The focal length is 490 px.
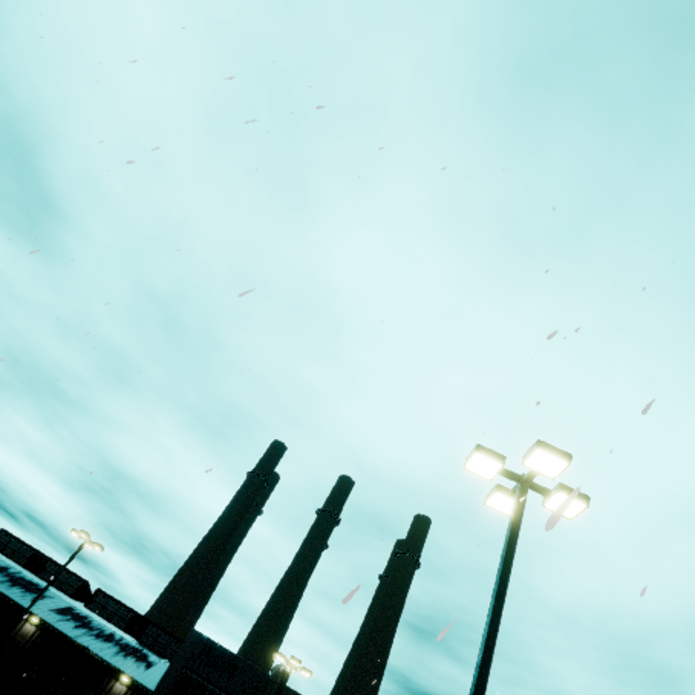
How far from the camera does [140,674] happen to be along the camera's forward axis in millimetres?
33402

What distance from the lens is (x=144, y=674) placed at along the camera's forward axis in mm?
33857

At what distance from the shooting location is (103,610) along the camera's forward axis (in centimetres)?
4239

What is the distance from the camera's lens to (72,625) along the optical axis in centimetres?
3525

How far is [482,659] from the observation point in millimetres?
7696

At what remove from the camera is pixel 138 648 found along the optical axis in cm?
3805

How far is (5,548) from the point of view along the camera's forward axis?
44.1 meters

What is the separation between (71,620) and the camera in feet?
118

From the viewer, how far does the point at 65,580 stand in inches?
1707

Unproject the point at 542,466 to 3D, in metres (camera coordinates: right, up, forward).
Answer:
(3.82, -2.45, 9.88)
